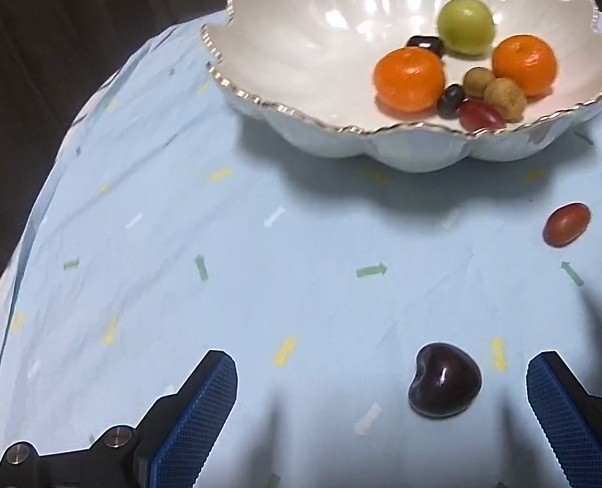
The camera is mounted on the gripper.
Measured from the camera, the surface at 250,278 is 20.3 cm away.
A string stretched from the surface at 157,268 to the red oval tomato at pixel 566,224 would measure 22.2 cm.
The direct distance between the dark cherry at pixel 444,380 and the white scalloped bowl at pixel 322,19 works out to 30.5 cm.
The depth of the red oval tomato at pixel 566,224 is 17.0 cm.
